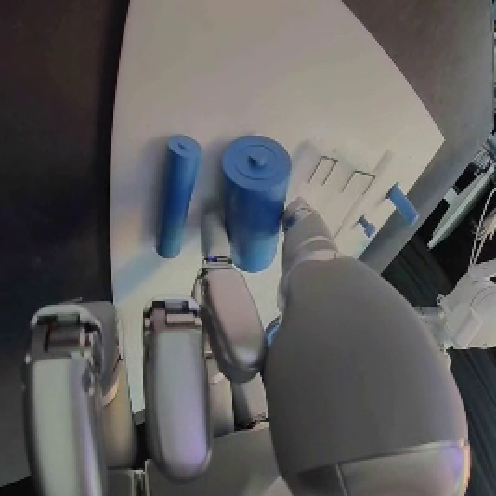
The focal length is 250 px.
is the thick blue cylinder thinner than 7 cm across
Yes or no? Answer: Yes.
Give the 3D distance separating the thick blue cylinder and the slimmer blue peg. Answer: Approximately 3.4 cm.
From this vantage point, how far off is the thick blue cylinder? Answer: Approximately 10.5 cm.
